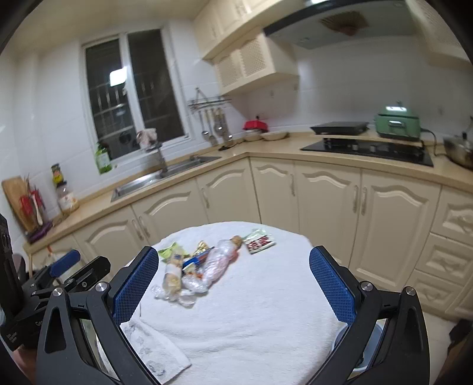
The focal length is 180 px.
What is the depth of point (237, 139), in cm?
182.4
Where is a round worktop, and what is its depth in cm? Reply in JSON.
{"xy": [266, 310], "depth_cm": 28.0}
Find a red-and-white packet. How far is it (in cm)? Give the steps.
Position in the image: (260, 241)
Edge pixels: (246, 246), (270, 234)
Size in pixels = sqrt((270 - 246)**2 + (246 - 234)**2) = 27 px
Actual size ~ 7.1 cm
Distance = focal length * actual size / size in pixels = 180 * 7.1 / 27 = 47.3 cm
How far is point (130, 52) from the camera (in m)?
1.139
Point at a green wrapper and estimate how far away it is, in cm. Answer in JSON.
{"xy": [168, 252], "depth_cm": 47.1}
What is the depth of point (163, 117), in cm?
151.0
